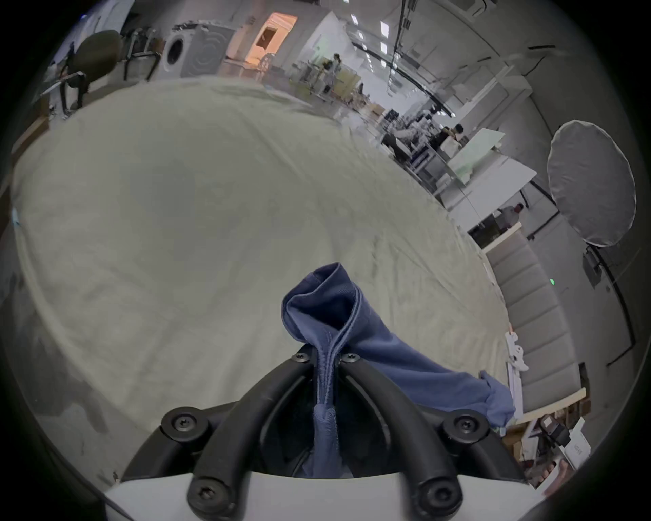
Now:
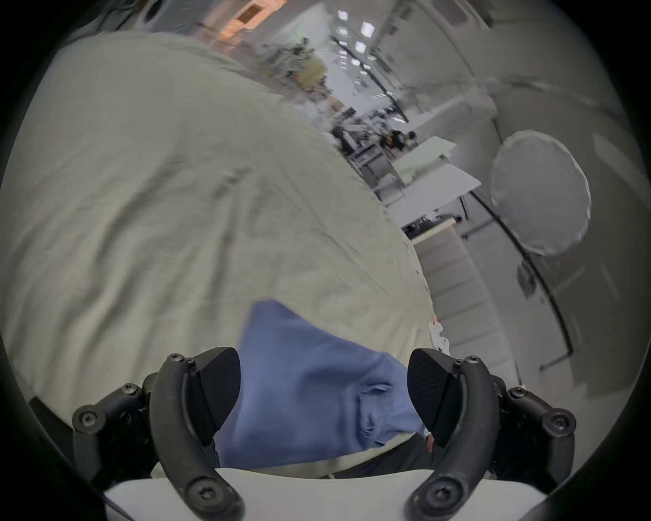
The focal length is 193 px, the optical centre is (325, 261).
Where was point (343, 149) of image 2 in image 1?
[397, 157]
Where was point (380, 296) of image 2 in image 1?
[471, 321]
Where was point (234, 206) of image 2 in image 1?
[382, 279]
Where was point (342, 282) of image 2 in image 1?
[449, 318]
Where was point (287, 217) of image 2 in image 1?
[410, 274]
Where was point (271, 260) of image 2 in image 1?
[413, 318]
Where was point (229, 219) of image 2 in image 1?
[383, 293]
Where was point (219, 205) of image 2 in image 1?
[374, 282]
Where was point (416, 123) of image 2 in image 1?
[461, 116]
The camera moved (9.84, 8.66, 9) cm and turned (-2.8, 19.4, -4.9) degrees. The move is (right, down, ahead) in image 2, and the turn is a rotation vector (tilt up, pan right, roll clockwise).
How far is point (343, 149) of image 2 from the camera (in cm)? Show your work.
Match in image 1: (397, 157)
Lens distortion: too large to triangulate
Depth by eye ≈ 363.9 cm
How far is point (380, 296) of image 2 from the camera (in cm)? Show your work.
Match in image 1: (471, 321)
Lens distortion: too large to triangulate
Depth by eye ≈ 46.2 cm
